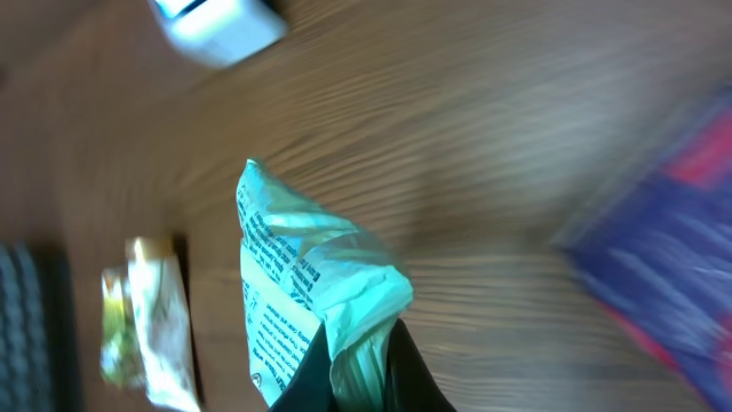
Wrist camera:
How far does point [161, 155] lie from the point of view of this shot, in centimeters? It's roughly 44.9 cm from the lens.
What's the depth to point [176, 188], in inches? It's about 17.2 in away.
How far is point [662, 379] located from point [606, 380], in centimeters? Estimated: 2.9 cm.
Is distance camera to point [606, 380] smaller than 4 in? No
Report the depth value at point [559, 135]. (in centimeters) It's roughly 23.8 cm from the lens.
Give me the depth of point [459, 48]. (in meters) Looks like 0.267 m.
